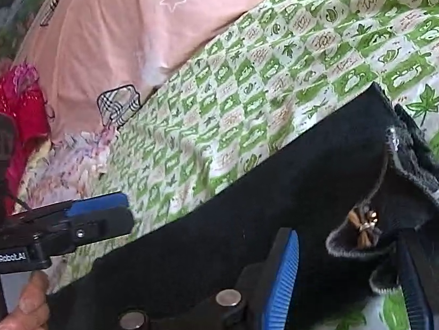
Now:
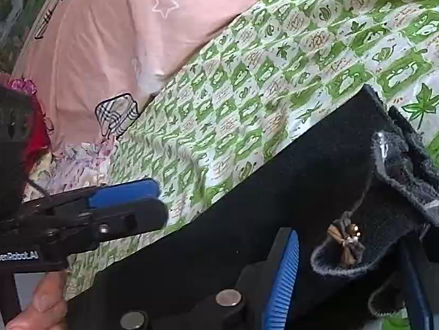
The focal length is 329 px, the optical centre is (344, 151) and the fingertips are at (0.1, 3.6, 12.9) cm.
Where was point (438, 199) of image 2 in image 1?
out of view
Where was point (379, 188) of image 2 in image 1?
[392, 178]
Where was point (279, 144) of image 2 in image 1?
[284, 137]
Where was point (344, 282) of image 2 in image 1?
[352, 265]
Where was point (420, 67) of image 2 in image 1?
[424, 69]
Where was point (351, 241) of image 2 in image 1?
[368, 226]
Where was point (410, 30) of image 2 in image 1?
[415, 35]
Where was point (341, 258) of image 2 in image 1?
[358, 241]
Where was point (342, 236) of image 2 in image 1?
[360, 221]
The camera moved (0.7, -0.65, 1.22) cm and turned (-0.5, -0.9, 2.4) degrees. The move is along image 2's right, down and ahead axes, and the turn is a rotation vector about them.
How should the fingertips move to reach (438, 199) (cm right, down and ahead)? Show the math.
In image 1: out of view, so can't triangulate
Estimated depth ≈ 11.6 cm
Right of the camera = (x - centre x) × depth / focal length = (438 - 344) × 11.6 / 329 = 3.3 cm
Down from the camera = (y - centre y) × depth / focal length = (199 - 151) × 11.6 / 329 = 1.7 cm
Offset = (right, down, depth) - fingertips = (3.3, 1.7, 11.6) - (0.1, 3.6, 12.9) = (3.2, -1.9, -1.3) cm
Between the fingers? no
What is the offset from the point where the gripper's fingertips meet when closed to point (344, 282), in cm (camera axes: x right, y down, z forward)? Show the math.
In image 1: (352, 265)
Lens distortion: too large to triangulate
Estimated depth ≈ 12.6 cm
Right of the camera ≈ 0.0 cm
Down from the camera ≈ 5.3 cm
Offset = (right, down, depth) - fingertips = (0.0, 5.3, 12.6) - (0.1, 3.6, 12.9) = (-0.1, 1.7, -0.3) cm
Between the fingers? maybe
